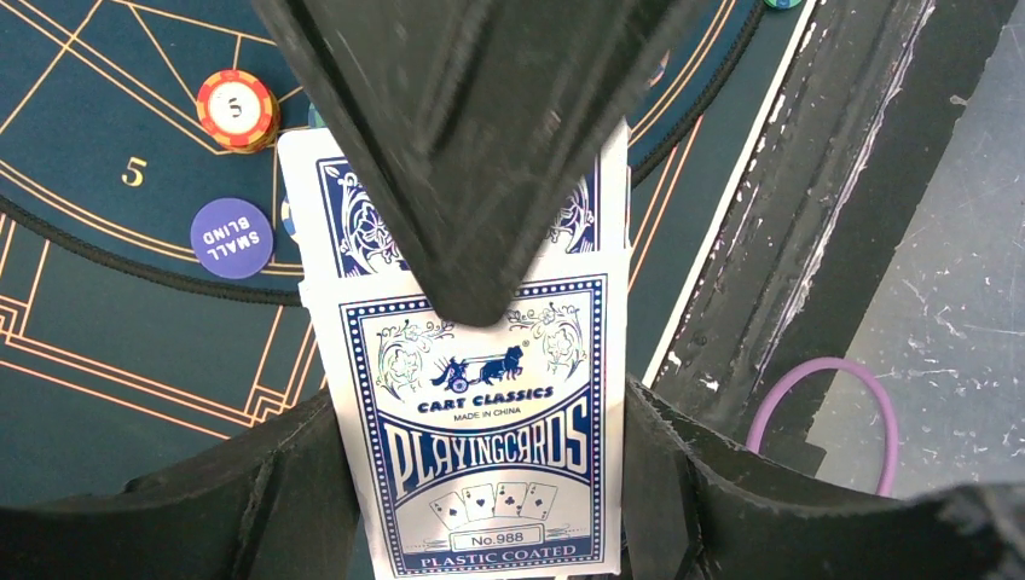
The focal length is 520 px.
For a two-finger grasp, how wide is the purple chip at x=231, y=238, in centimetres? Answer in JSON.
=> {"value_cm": 4.9}
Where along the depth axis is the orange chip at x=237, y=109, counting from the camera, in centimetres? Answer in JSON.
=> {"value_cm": 27.9}
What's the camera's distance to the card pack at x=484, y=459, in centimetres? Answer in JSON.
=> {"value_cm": 11.8}
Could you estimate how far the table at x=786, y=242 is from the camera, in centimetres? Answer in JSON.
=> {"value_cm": 32.9}
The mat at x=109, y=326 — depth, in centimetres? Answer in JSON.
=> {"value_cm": 31.3}
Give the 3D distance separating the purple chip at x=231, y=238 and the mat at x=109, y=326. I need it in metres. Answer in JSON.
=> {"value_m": 0.097}
